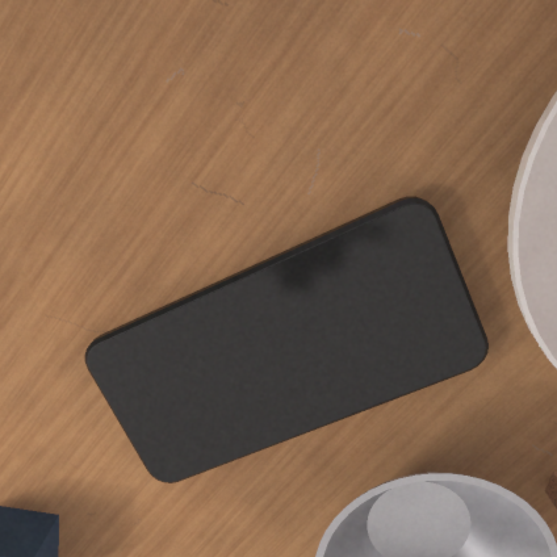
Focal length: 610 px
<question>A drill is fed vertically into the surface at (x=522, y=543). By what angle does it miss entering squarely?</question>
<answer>56 deg</answer>
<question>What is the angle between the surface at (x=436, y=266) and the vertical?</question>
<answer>90 deg</answer>
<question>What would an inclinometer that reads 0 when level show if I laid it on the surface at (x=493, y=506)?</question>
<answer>56 deg</answer>
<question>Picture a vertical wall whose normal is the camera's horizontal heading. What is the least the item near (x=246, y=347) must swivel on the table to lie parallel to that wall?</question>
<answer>25 deg</answer>
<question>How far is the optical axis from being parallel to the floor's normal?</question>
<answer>15 deg</answer>
